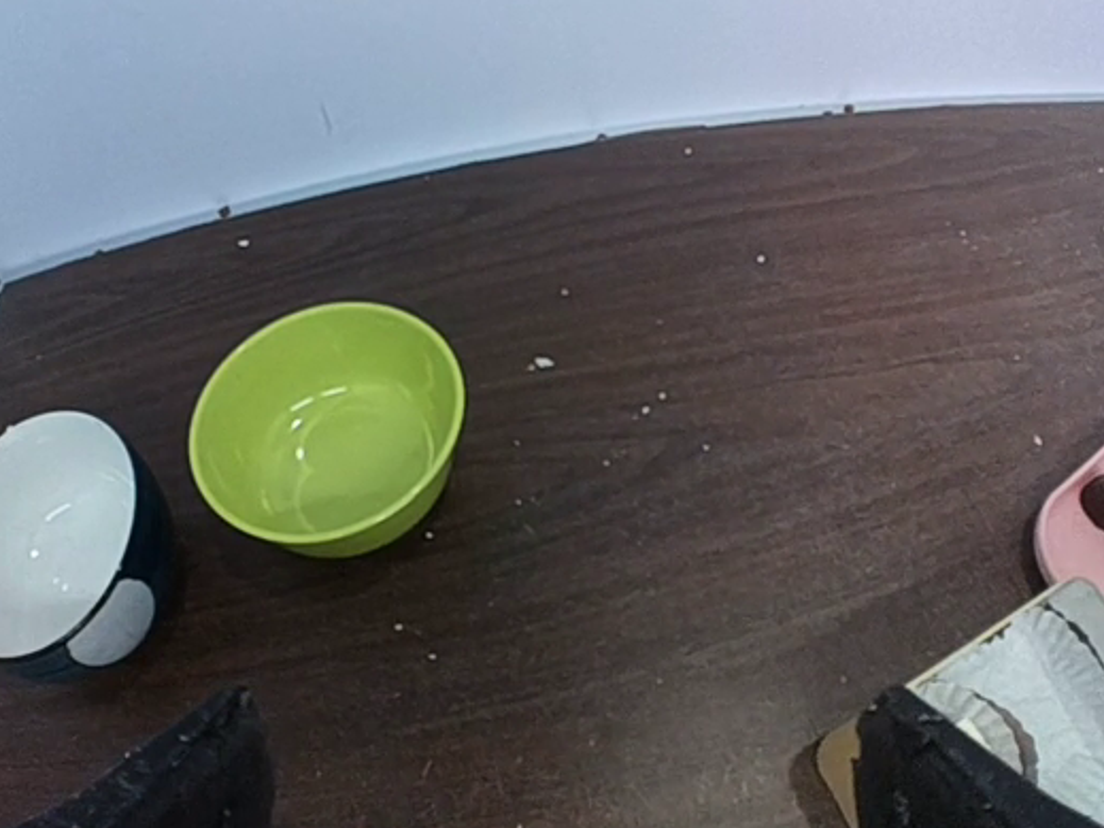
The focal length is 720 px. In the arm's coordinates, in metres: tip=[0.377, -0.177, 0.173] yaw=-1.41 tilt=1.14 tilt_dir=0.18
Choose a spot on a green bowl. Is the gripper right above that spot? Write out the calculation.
Green bowl: at (328, 424)
Spot straight below the gripper: (582, 825)
Gap right in the picture ~ -0.112 m
Gap up in the picture ~ 0.162 m
Picture right, in the arm's axes = (cos(yaw), sin(yaw)) = (cos(-1.41), sin(-1.41)) = (0.160, -0.987)
Picture up, in the arm's axes = (-sin(yaw), cos(yaw)) = (0.987, 0.160)
Move = gap right * picture right + gap up * picture up = -0.112 * (0.160, -0.987) + 0.162 * (0.987, 0.160) = (0.142, 0.136) m
New position = tip + move = (0.377, -0.177) + (0.142, 0.136) = (0.519, -0.041) m
Distance to move = sqrt(0.142**2 + 0.136**2) = 0.197 m
Lined up (within 0.02 m)? 0.197 >= 0.02, so no
